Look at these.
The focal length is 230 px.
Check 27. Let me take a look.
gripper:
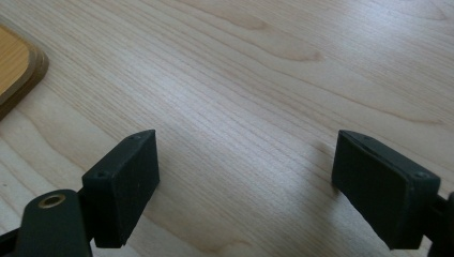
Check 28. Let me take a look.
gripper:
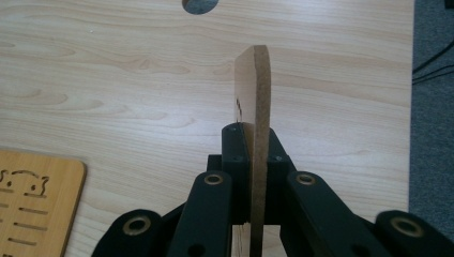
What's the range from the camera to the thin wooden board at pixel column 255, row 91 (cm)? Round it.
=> 7 cm from the camera.
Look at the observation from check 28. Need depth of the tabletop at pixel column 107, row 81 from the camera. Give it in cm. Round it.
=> 29 cm or so.
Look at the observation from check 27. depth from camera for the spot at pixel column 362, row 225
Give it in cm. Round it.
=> It's 10 cm away.
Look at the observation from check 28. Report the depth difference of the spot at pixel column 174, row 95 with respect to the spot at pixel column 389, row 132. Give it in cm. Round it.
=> 4 cm farther.
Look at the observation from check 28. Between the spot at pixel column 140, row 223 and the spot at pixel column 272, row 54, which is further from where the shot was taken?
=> Looks like the spot at pixel column 272, row 54.
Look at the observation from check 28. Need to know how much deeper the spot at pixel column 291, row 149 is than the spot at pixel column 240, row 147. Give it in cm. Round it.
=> 14 cm farther.
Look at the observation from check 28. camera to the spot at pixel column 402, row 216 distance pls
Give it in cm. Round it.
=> I'd estimate 6 cm.
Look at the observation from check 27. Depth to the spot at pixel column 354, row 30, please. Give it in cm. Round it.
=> Estimated at 13 cm.
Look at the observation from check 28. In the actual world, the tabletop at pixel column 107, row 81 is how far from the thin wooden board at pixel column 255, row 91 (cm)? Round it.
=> I'd say 27 cm.
